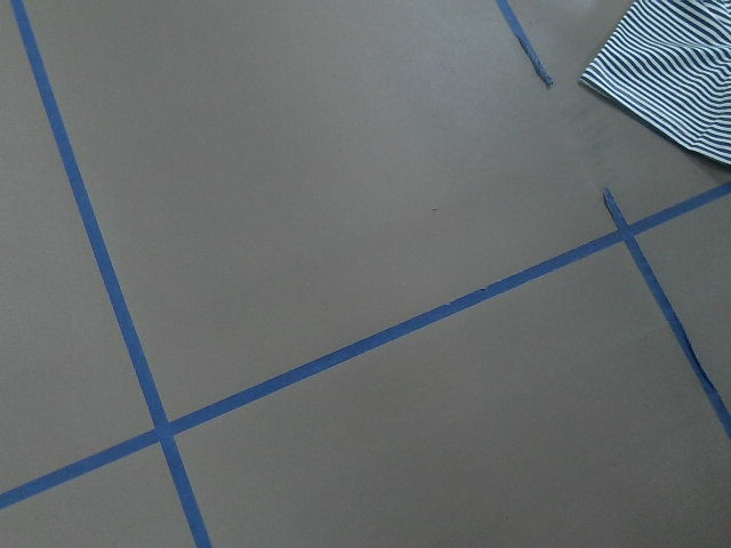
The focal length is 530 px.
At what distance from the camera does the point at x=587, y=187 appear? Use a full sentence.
In this image, the depth of the point at x=587, y=187 is roughly 45.7 centimetres.

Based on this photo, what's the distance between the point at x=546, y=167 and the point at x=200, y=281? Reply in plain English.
Straight-line distance, the point at x=546, y=167 to the point at x=200, y=281: 30.4 centimetres.

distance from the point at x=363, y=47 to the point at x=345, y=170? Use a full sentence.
Between the point at x=363, y=47 and the point at x=345, y=170, the distance is 11.8 centimetres.

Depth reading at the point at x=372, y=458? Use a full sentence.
The distance from the camera to the point at x=372, y=458 is 39.7 centimetres.

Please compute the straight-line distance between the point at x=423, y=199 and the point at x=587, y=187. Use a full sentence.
Measured point to point, the point at x=423, y=199 and the point at x=587, y=187 are 14.4 centimetres apart.

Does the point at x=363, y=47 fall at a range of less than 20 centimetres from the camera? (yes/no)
no

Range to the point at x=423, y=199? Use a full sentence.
The depth at the point at x=423, y=199 is 44.3 centimetres.

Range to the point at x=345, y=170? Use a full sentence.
The estimated depth of the point at x=345, y=170 from the camera is 44.4 centimetres.

